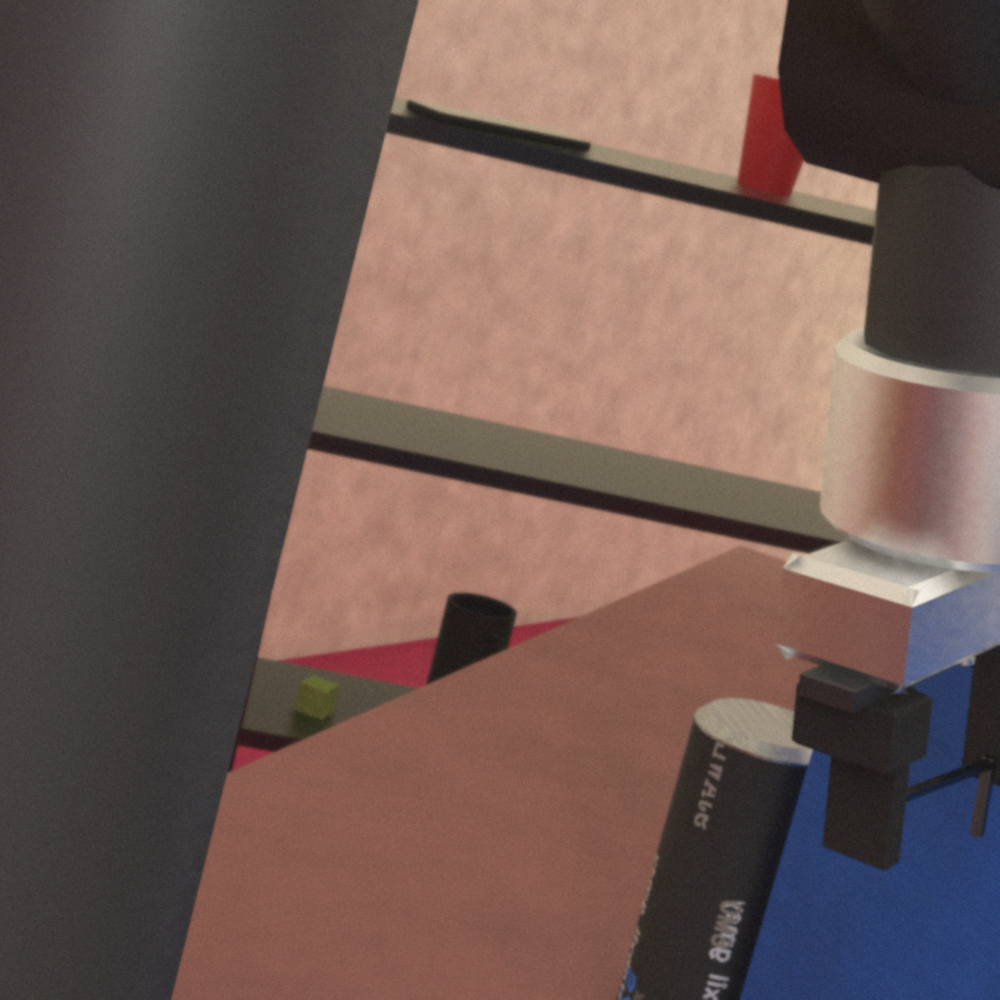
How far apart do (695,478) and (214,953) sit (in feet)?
4.239

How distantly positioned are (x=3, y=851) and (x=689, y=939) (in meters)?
0.555

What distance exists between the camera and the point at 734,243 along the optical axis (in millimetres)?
4559

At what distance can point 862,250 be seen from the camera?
16.362 ft

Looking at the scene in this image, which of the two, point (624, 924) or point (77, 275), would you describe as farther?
point (624, 924)

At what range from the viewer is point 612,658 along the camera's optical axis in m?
1.264

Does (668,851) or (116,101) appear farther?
(668,851)

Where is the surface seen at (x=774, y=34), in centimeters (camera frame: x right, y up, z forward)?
(55.8, 94.5, 441.2)

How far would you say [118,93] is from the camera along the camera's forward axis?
0.219 metres

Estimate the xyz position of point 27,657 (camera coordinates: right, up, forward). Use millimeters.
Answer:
(-51, -17, 233)

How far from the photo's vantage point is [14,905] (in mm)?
240

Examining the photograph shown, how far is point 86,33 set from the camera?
21.8 cm

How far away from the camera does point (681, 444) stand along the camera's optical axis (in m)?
4.664

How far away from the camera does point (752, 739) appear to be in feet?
2.465

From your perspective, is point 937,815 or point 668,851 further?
point 668,851

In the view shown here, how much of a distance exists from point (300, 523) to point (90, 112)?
3.578 metres

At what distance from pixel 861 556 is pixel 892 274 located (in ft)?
0.216
